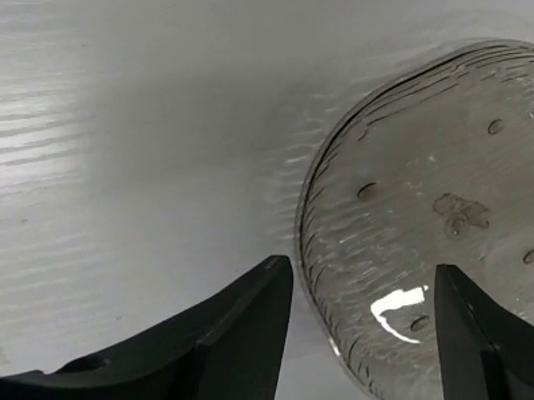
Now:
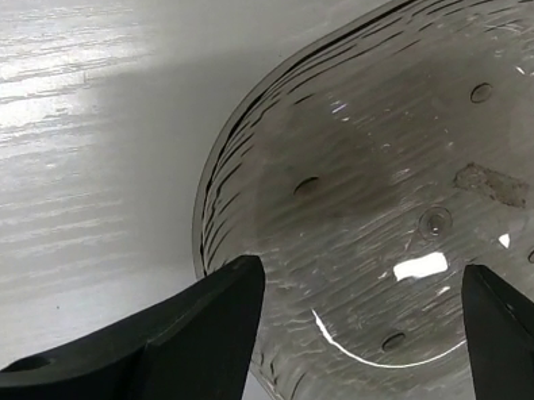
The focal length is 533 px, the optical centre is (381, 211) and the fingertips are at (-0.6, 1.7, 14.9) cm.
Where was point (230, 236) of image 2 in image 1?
[313, 223]
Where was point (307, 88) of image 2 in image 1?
[379, 113]
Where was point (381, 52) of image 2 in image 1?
[431, 90]
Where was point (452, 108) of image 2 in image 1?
[474, 137]
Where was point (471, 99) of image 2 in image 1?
[488, 131]
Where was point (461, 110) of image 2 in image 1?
[481, 139]
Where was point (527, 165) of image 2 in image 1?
[525, 185]
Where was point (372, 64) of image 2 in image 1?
[424, 99]
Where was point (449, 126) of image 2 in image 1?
[471, 151]
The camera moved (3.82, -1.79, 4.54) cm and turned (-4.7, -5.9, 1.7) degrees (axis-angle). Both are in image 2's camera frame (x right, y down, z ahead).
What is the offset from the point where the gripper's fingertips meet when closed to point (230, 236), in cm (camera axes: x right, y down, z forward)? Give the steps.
Match in image 1: (313, 223)
Lens distortion: small
Without the rotation = (313, 223) rotated by (4.7, 5.9, -1.7) degrees = (368, 180)
Shift in x = 368 − 230 = 138 px
Pixels from centre = 368 − 381 = -13 px
Depth = (focal length × move right − pixels from centre × move ahead) ÷ shift = (533 × 3.82 − (-13) × 4.54) ÷ 138 = (2036.06 − (-59.02)) ÷ 138 = 2095.08 ÷ 138 = 15.2 cm
Right of the camera = (x − centre x) × depth ÷ focal length = (230 − 381) × 15.2 ÷ 533 = -4.3 cm
Down from the camera = (y − centre y) × depth ÷ focal length = (236 − 211) × 15.2 ÷ 533 = 0.7 cm
Offset = (right, down, depth) − fingertips = (-4.3, 0.7, 15.2) − (-0.6, 1.7, 14.9) = (-3.7, -1.0, 0.3) cm
Between the fingers? maybe
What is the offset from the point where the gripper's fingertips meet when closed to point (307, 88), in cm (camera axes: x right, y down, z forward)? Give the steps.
Match in image 1: (379, 113)
Lens distortion: small
Without the rotation = (379, 113) rotated by (4.7, 5.9, -1.7) degrees = (431, 66)
Shift in x = 431 − 307 = 124 px
Pixels from centre = 431 − 381 = 50 px
Depth = (focal length × move right − pixels from centre × move ahead) ÷ shift = (533 × 3.82 − 50 × 4.54) ÷ 124 = (2036.06 − 227) ÷ 124 = 1809.06 ÷ 124 = 14.6 cm
Right of the camera = (x − centre x) × depth ÷ focal length = (307 − 381) × 14.6 ÷ 533 = -2.0 cm
Down from the camera = (y − centre y) × depth ÷ focal length = (88 − 211) × 14.6 ÷ 533 = -3.4 cm
Offset = (right, down, depth) − fingertips = (-2.0, -3.4, 14.6) − (-0.6, 1.7, 14.9) = (-1.4, -5.1, -0.3) cm
Between the fingers? no
